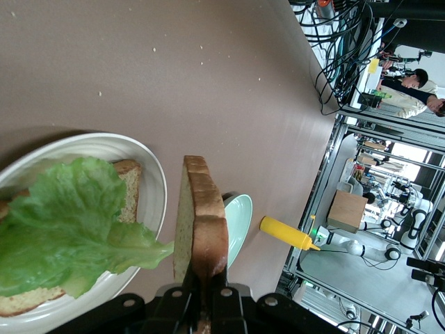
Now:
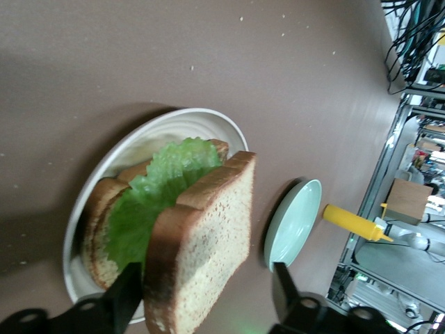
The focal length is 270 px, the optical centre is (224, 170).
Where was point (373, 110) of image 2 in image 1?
[307, 129]
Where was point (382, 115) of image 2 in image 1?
[317, 133]
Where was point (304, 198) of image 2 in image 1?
[237, 212]
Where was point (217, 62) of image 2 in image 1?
[129, 88]
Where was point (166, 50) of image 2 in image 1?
[69, 77]
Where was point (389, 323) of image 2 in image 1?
on the gripper
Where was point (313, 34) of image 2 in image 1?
[235, 63]
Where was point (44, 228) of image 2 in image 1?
out of view
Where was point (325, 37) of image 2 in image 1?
[249, 66]
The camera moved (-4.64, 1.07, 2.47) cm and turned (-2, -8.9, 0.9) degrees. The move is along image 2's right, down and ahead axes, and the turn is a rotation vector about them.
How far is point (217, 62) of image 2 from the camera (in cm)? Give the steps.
In image 1: (129, 88)
Lens distortion: small
With the camera's turn undone = (129, 88) rotated by (2, 8.9, -0.9) degrees = (172, 82)
Disparity in x = 172 − 217 = -45 px
Pixels from centre = 172 − 224 = -52 px
Depth = (focal length × move right − pixels from centre × move ahead) / disparity = (270 × (-4.64) − (-52) × 2.47) / (-45) = (-1252.8 − (-128.44)) / (-45) = -1124.36 / (-45) = 25.0 cm
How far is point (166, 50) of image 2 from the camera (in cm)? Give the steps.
In image 1: (69, 77)
Lens distortion: small
With the camera's turn undone = (69, 77) rotated by (2, 8.9, -0.9) degrees = (118, 75)
Disparity in x = 118 − 166 = -48 px
Pixels from centre = 118 − 224 = -106 px
Depth = (focal length × move right − pixels from centre × move ahead) / disparity = (270 × (-4.64) − (-106) × 2.47) / (-48) = (-1252.8 − (-261.82)) / (-48) = -990.98 / (-48) = 20.6 cm
